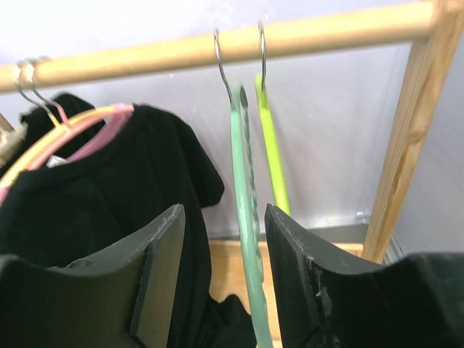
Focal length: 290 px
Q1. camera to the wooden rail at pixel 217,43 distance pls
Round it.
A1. 0.25 metres

